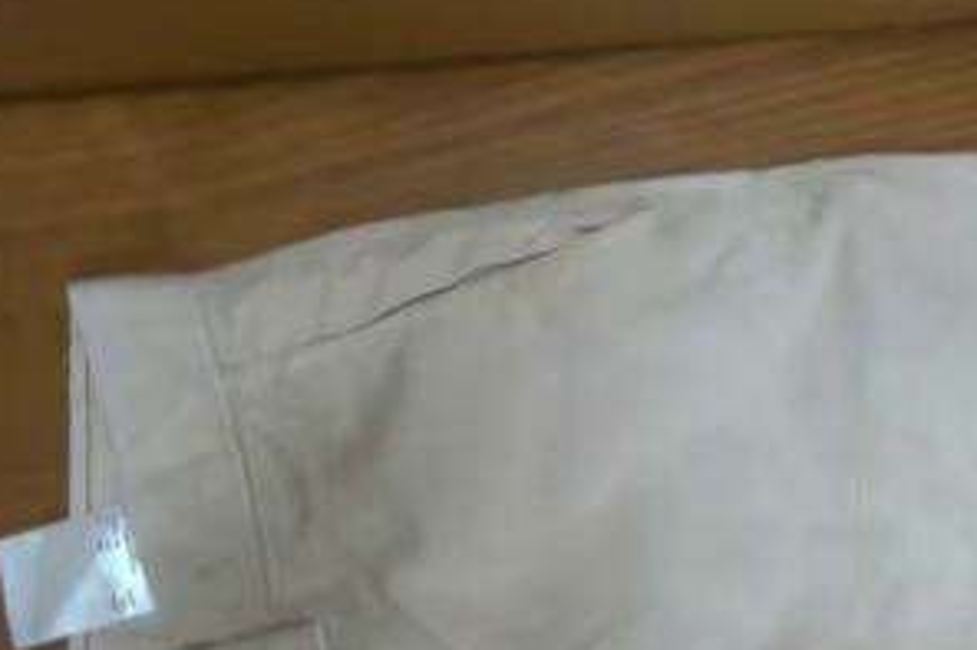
**Can the hand, opened 0.9 in, get around the small white label at (70, 562)?**
No

**So how far away from us is the small white label at (70, 562) in this picture?**
13.8 in

